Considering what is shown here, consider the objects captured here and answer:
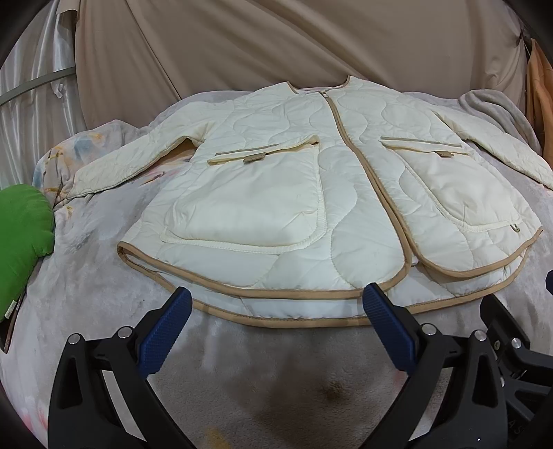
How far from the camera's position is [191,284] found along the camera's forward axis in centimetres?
15.3

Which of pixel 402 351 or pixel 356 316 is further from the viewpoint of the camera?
pixel 356 316

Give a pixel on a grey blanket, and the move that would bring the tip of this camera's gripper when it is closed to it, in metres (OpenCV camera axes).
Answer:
(277, 373), offset (0.001, 0.055, -0.024)

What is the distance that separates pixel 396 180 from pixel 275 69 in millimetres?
504

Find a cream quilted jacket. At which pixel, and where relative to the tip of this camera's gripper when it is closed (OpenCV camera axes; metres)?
(311, 193), offset (0.033, -0.064, 0.063)

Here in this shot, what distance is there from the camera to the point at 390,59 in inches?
15.84

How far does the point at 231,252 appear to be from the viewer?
16.1 centimetres

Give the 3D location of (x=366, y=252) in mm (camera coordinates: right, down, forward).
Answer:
(65, 19, 142)

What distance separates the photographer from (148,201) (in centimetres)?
29.1

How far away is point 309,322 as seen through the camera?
123 mm

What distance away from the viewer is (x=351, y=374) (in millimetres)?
98

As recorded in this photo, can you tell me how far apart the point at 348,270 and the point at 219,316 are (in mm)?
95

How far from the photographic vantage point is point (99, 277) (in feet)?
0.594

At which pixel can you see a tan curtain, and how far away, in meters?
[277,45], 0.418 meters

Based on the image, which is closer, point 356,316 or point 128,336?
point 128,336

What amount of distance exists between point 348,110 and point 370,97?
0.279ft

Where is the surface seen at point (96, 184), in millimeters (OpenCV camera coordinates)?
(-425, -96, 366)

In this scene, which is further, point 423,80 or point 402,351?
point 423,80

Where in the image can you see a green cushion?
(21, 242)

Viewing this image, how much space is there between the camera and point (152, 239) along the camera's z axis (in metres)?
0.182
